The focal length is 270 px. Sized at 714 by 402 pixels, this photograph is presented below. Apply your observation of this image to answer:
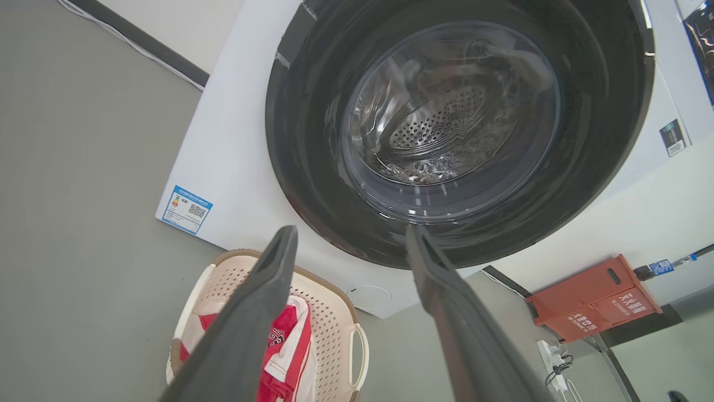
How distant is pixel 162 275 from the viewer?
0.50 meters

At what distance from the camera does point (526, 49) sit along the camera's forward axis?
314 mm

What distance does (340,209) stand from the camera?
46.6 cm

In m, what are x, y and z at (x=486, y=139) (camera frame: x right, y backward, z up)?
(0.208, -0.431, 0.117)

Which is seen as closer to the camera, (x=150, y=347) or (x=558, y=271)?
(x=150, y=347)

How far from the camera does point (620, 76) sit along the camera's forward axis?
12.00 inches

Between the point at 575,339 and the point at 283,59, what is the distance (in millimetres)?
2576

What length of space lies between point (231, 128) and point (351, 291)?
45.0cm

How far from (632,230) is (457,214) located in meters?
1.73

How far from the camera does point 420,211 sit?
0.50m

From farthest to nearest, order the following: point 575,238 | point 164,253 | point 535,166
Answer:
point 575,238 > point 164,253 > point 535,166

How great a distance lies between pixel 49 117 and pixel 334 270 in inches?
26.82

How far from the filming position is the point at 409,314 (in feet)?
2.95

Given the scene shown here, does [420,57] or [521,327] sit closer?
[420,57]

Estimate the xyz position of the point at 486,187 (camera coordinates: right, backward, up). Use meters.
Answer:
(0.230, -0.477, 0.046)

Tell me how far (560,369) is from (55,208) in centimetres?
207.8

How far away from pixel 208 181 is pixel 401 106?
34.1 centimetres

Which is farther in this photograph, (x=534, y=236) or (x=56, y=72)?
(x=56, y=72)

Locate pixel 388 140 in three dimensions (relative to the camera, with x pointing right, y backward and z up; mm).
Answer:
(53, -433, 115)

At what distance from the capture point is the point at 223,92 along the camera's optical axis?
369 millimetres

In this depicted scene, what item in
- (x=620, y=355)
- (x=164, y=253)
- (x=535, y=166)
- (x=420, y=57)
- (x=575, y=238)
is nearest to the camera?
(x=420, y=57)

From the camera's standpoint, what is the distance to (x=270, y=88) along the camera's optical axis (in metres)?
0.34

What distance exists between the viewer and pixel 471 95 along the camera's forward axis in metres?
0.38
